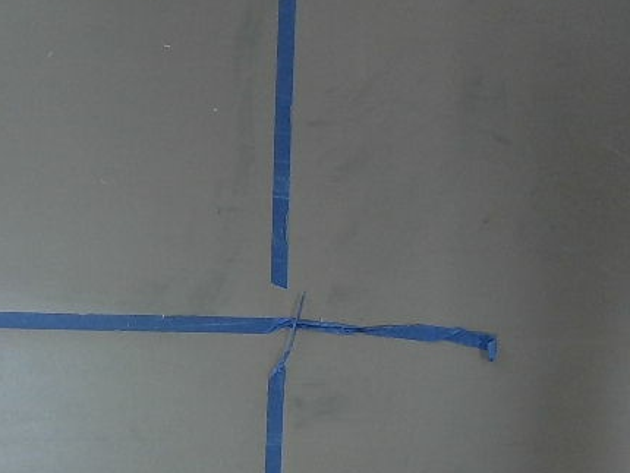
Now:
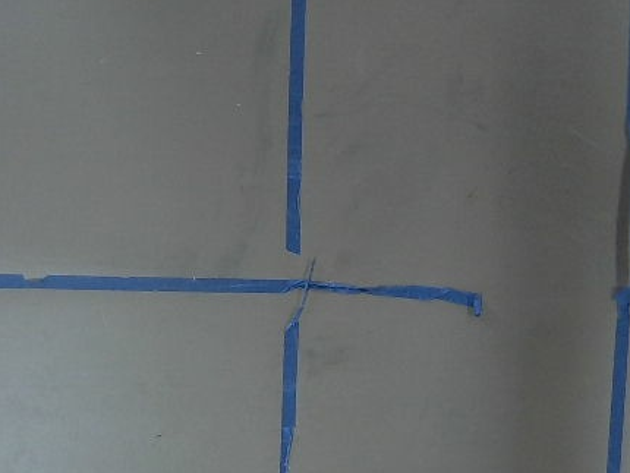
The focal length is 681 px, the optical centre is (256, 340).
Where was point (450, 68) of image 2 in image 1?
[467, 68]
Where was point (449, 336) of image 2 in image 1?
[458, 382]
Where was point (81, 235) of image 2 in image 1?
[28, 264]
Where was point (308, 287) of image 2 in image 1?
[296, 327]
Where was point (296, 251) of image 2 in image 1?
[283, 284]
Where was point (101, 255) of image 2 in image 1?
[53, 288]
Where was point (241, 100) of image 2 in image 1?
[218, 104]
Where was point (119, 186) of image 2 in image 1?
[73, 207]
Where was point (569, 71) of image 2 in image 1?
[605, 74]
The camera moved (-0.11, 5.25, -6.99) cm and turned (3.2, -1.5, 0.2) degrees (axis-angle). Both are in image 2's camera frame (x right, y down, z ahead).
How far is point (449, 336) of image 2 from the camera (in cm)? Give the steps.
Same point in image 1: (458, 382)
Lens distortion: small
With the camera's turn undone = (458, 382) rotated by (-3.2, 1.5, -0.2) degrees = (479, 420)
Parallax in y = 420 - 336 = 84 px
Pixels from centre = 420 - 340 = 80 px
Depth = (focal length × move down - pixels from centre × move ahead) / parallax = (681 × 5.25 - 80 × (-6.99)) / 84 = (3575.25 - (-559.2)) / 84 = 4134.45 / 84 = 49.2 cm
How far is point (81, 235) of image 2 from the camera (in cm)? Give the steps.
Same point in image 1: (28, 264)
Lens distortion: small
With the camera's turn undone = (28, 264) rotated by (-3.2, 1.5, -0.2) degrees = (48, 304)
Parallax in y = 304 - 235 = 69 px
Pixels from centre = 304 - 340 = -36 px
Depth = (focal length × move down - pixels from centre × move ahead) / parallax = (681 × 5.25 - (-36) × (-6.99)) / 69 = (3575.25 - 251.64) / 69 = 3323.61 / 69 = 48.2 cm
